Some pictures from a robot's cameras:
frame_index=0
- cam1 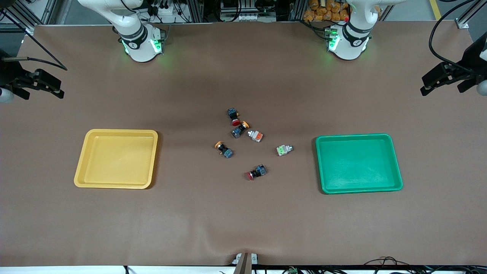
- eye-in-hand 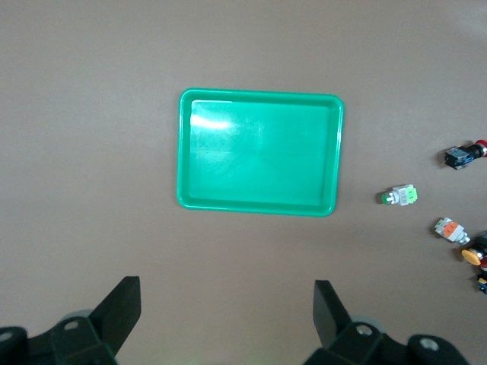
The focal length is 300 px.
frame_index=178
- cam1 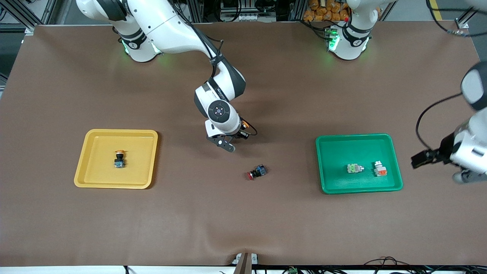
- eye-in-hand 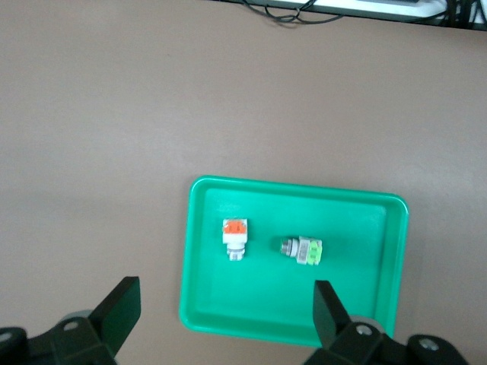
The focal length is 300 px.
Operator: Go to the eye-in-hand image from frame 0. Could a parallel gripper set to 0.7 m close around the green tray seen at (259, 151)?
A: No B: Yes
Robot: B: Yes
